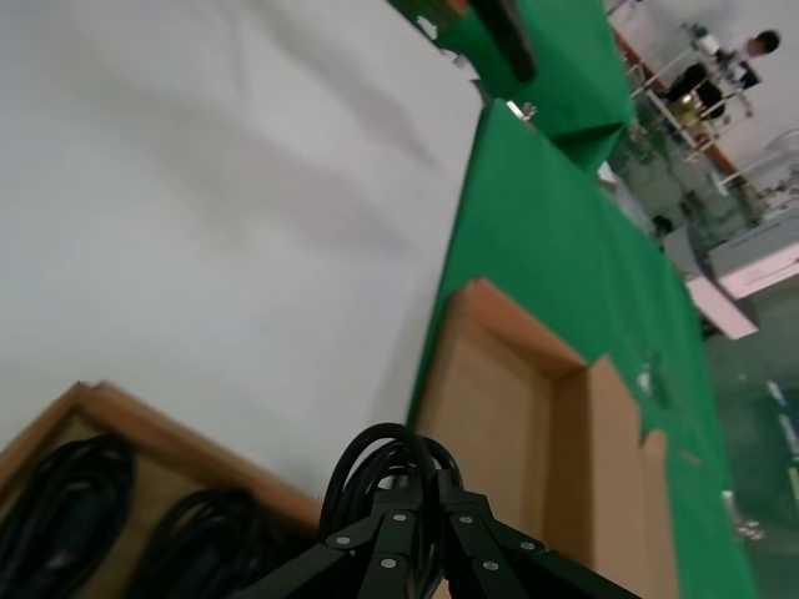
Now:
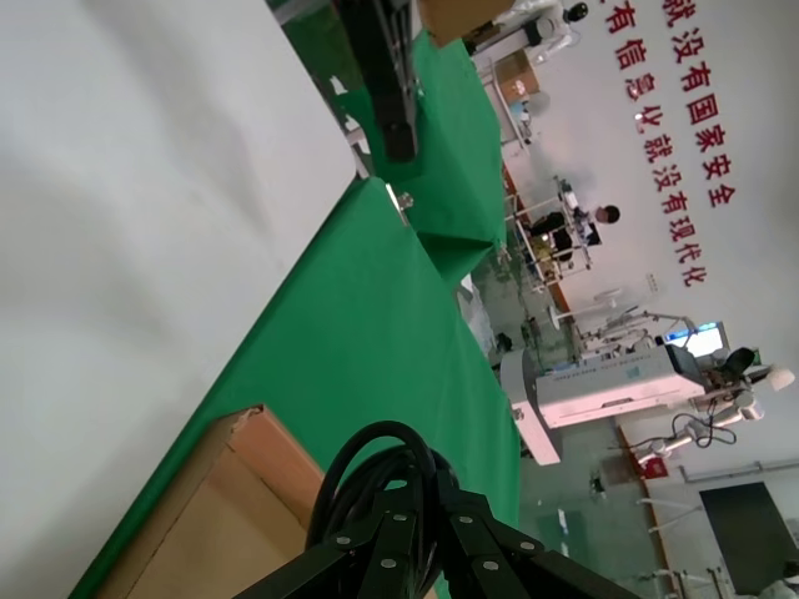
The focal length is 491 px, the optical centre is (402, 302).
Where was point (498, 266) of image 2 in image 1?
[637, 147]
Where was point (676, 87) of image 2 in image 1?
out of view
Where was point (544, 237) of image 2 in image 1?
[686, 98]
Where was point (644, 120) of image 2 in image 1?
out of view
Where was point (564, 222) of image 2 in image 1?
[707, 73]
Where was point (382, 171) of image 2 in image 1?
[496, 91]
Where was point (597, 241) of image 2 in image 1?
[755, 80]
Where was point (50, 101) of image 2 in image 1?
[300, 124]
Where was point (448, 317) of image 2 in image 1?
[594, 200]
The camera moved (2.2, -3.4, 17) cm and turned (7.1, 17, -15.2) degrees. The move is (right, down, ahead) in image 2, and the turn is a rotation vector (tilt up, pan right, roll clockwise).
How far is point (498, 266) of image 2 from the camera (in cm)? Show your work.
In image 1: (637, 147)
Lens distortion: small
Without the rotation = (637, 147) rotated by (-7.1, -17, 15.2) degrees = (494, 263)
Shift in x = 494 - 498 = -4 px, too small to triangulate
Depth by eye ≈ 476.9 cm
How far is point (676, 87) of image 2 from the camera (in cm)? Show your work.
In image 1: out of view, so can't triangulate
Depth by eye ≈ 516.0 cm
